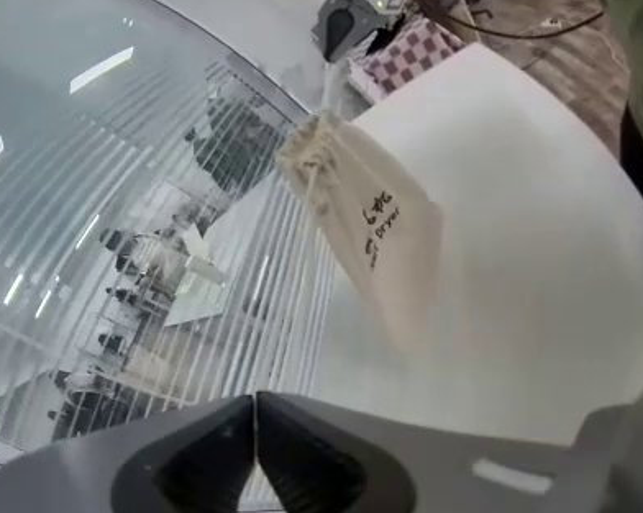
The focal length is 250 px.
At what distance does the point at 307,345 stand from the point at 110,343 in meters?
0.371

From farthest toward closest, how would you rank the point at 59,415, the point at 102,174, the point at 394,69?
1. the point at 394,69
2. the point at 102,174
3. the point at 59,415

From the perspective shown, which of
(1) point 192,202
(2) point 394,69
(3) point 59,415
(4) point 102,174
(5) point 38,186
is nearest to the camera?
(3) point 59,415

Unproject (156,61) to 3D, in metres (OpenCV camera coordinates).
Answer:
(-0.356, -0.495, 0.431)

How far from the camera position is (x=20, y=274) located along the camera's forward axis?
0.536 ft

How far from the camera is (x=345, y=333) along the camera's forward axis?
18.62 inches

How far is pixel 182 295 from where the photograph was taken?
0.347m

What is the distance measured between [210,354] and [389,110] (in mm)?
951

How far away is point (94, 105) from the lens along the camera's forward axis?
296mm

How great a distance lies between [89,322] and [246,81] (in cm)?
77.9

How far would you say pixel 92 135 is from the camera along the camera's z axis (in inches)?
11.24

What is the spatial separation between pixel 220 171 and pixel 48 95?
37.6 cm

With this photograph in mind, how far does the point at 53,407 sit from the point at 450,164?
807 mm

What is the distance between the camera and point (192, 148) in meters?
0.446

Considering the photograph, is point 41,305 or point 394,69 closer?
point 41,305

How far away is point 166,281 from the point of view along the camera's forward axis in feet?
1.090

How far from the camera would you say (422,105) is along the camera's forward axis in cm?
72.0

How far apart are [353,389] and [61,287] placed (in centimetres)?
47.4

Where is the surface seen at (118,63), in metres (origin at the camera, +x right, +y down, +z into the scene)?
(-0.402, -0.453, 0.352)

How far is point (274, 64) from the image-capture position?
2.688 ft

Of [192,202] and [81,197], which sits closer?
[81,197]

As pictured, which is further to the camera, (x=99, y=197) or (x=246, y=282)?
(x=246, y=282)

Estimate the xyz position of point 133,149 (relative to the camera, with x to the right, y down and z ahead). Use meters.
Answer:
(-0.321, -0.205, 0.343)
